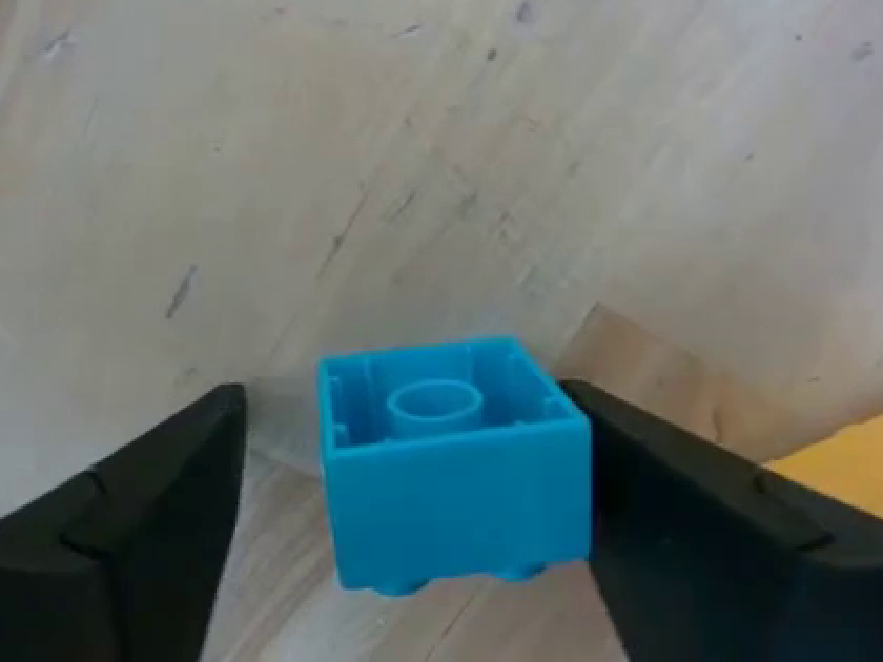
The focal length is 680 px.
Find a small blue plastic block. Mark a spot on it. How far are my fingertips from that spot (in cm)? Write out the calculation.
Where the fingertips would meet: pixel (405, 409), depth: about 11.0 cm
Small blue plastic block: pixel (455, 431), depth: about 8.3 cm
Ahead = object depth - fingertip depth = 8.3 - 11.0 = -2.7 cm
Right of the fingertips: about 0.4 cm
Down from the fingertips: about -0.2 cm
Total distance = sqrt(ahead^2 + right^2 + down^2) = sqrt((-2.7)^2 + 0.4^2 + (-0.2)^2) = 2.7 cm
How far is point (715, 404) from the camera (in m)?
0.115
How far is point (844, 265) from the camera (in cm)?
11.0
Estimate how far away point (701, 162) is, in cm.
10.5
